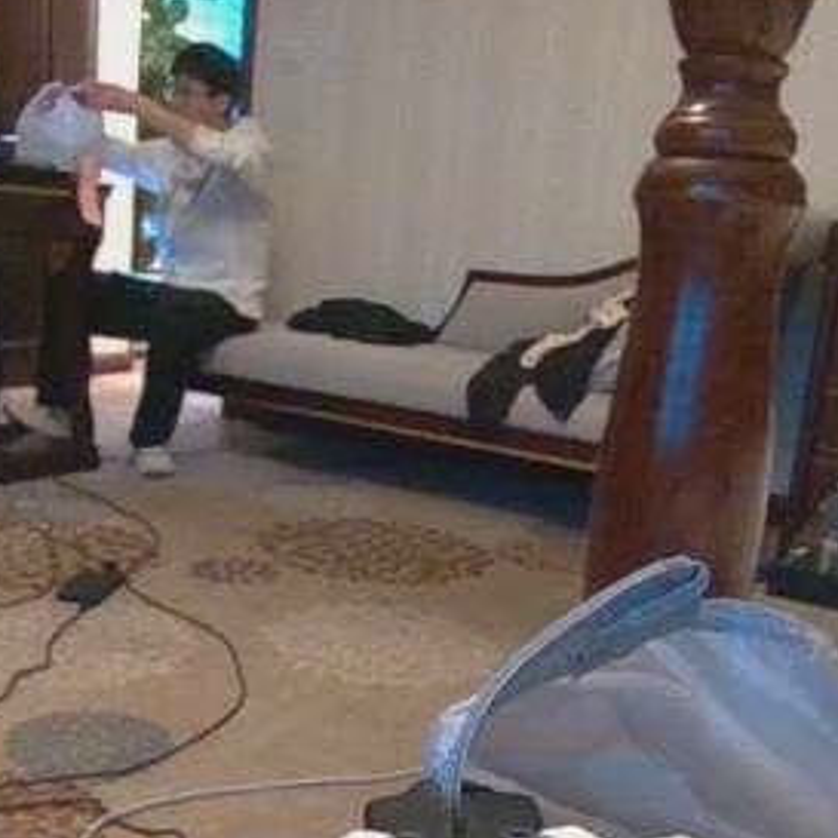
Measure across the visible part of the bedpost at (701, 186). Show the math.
True size ≈ 8.6 cm
Edge pixels: (641, 179), (803, 198)
Apparent size = √((803 - 641)² + (198 - 179)²) = 163 px
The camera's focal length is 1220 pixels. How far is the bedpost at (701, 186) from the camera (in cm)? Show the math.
Distance from the camera = focal length · true size / apparent size = 1220 · 8.6 / 163 = 64.4 cm
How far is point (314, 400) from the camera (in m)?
3.517
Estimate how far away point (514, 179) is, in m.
3.863
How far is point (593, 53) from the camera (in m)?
3.669
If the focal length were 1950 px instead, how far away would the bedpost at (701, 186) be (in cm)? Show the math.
Distance from the camera = focal length · true size / apparent size = 1950 · 8.6 / 163 = 102.9 cm
